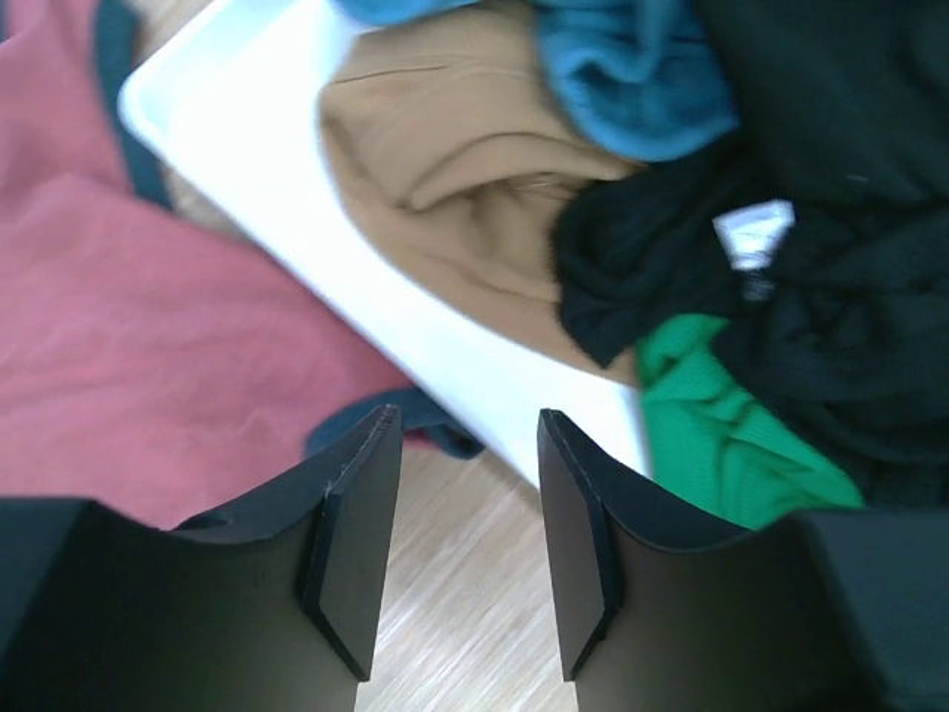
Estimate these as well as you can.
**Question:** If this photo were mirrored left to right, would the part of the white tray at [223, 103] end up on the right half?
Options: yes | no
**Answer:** yes

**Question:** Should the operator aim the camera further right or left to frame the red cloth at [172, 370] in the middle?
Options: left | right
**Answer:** left

